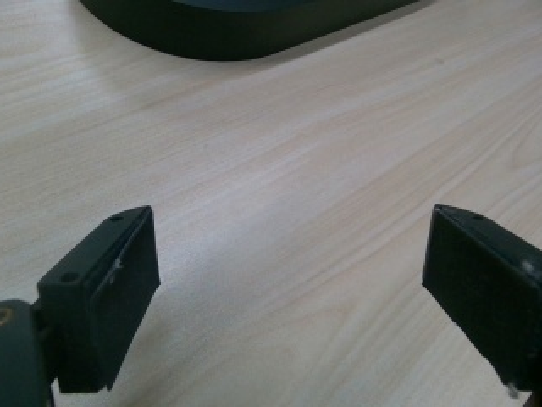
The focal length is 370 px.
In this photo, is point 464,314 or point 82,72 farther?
point 82,72

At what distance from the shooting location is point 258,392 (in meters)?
0.126

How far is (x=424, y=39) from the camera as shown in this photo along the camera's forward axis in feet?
0.822

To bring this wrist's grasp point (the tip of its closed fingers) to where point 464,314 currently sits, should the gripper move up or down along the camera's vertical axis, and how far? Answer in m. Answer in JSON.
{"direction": "down", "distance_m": 0.018}

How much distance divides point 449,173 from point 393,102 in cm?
5.1

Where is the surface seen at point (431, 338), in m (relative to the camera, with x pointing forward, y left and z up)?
(0.152, -0.065, -0.055)

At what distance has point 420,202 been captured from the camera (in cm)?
18.4

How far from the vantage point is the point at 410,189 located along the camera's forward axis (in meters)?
0.186

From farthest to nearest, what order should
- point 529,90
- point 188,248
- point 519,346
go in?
point 529,90 → point 188,248 → point 519,346

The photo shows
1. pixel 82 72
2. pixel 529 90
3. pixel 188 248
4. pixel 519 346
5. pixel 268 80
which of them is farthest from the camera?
pixel 529 90

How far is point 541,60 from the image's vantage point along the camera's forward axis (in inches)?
11.05

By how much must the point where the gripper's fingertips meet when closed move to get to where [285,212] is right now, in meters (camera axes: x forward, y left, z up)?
(0.047, -0.001, 0.004)

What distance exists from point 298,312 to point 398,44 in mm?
188

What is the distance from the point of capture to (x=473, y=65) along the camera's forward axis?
0.253 m

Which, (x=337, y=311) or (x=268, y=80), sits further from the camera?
(x=268, y=80)

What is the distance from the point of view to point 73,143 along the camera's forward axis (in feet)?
0.483

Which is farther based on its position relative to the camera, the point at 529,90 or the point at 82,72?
the point at 529,90

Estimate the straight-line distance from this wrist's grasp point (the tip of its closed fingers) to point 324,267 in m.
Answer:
0.047

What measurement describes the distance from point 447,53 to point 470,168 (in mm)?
94

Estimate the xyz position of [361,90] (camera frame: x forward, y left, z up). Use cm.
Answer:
(21.0, -5.1, 6.4)

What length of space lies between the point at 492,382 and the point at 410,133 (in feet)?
0.407

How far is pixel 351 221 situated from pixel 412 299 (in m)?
0.041

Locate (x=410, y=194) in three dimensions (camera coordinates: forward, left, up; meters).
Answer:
(0.185, -0.069, 0.005)

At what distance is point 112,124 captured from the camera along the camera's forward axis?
0.156m

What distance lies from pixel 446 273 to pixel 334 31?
182 millimetres

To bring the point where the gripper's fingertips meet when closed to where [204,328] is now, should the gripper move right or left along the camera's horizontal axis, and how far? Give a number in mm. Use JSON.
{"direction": "left", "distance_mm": 29}

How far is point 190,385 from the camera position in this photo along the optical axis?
0.397 feet
